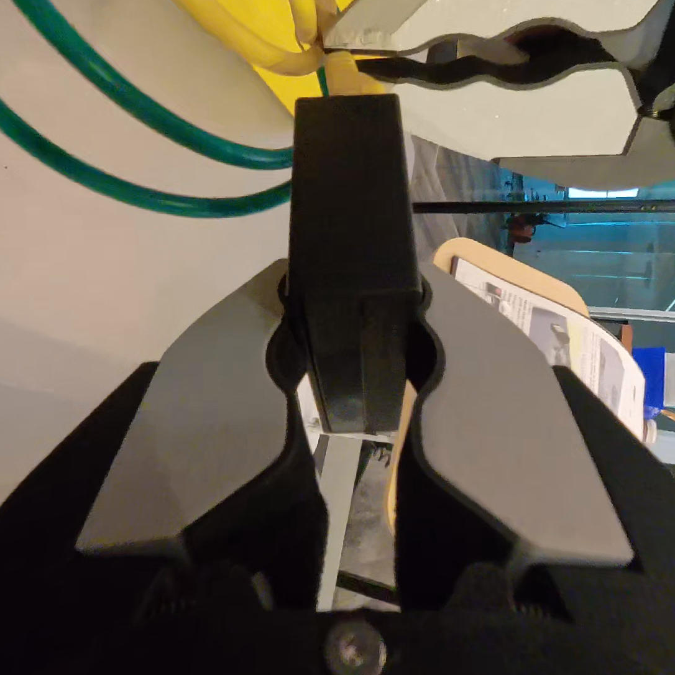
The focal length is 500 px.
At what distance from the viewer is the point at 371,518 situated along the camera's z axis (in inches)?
121.20

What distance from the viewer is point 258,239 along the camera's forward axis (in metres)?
0.511

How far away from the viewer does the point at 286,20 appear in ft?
1.270

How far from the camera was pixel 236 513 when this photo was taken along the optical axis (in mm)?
68

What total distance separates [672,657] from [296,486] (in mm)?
48

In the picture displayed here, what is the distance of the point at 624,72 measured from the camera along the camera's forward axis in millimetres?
132

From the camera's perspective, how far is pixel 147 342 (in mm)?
390

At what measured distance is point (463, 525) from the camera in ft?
0.222

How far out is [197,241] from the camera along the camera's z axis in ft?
1.406

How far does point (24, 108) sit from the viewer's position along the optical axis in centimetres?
28.6

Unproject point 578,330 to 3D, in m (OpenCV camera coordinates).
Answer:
(0.299, -0.010, 0.609)

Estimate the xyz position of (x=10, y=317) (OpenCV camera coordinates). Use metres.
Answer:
(-0.188, -0.013, 0.294)

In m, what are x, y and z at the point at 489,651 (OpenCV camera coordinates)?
(0.015, 0.031, 0.051)

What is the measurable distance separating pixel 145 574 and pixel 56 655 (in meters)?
0.011
